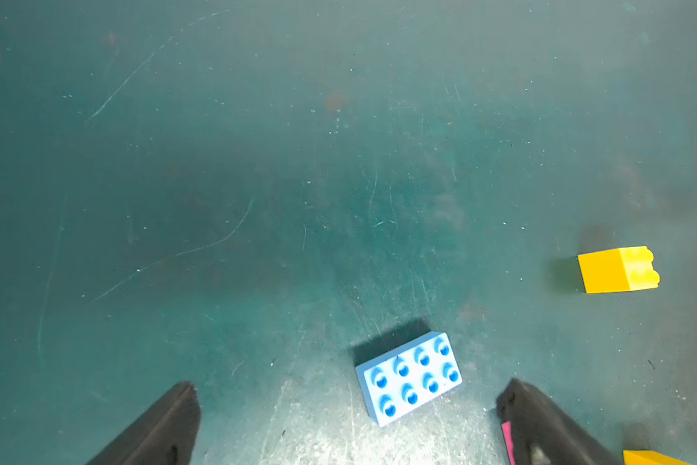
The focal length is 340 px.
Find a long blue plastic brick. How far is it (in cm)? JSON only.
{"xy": [408, 376], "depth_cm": 20.7}
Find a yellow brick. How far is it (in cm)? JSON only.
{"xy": [618, 269], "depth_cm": 26.4}
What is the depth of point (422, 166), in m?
0.275
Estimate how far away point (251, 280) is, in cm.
21.6
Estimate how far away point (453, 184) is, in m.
0.279
